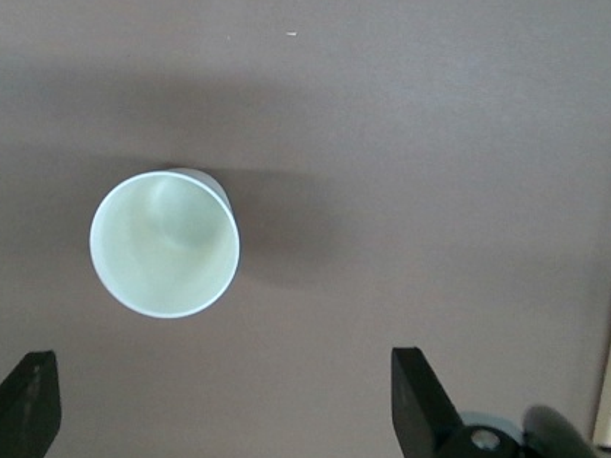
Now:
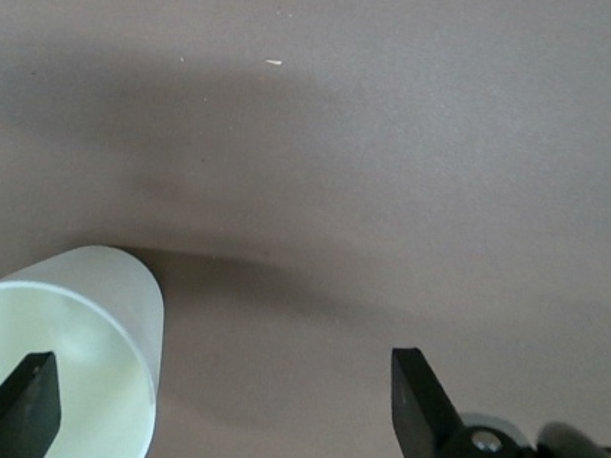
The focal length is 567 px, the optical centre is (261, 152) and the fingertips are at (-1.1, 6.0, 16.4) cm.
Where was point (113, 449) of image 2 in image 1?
[206, 285]
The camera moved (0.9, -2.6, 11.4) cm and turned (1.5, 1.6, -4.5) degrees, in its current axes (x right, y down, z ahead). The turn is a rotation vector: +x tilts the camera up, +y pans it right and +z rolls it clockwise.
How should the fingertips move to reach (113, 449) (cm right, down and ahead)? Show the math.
In image 1: (206, 285)
Lens distortion: small
Corrected for the turn = (206, 285) rotated by (-1.5, -1.6, 4.5) degrees = (179, 296)
Disparity in y = 296 - 449 = -153 px
Pixels from centre = 296 - 152 = 144 px
Depth = (focal length * move down - pixels from centre * move ahead) / disparity = (567 * (-2.6) - 144 * 11.4) / (-153) = (-1474.2 - 1641.6) / (-153) = -3115.8 / (-153) = 20.4 cm
Right of the camera ≈ -5.4 cm
Down from the camera ≈ 10.9 cm
Offset = (right, down, depth) - fingertips = (-5.4, 10.9, 20.4) - (-1.1, 6.0, 16.4) = (-4.3, 4.9, 4.0) cm
Between the fingers? no
